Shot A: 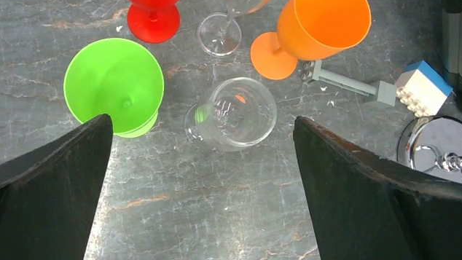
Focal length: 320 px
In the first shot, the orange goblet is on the right.
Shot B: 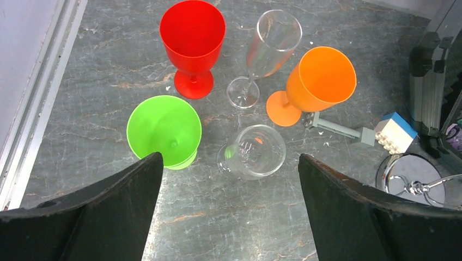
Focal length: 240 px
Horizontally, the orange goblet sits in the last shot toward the right.
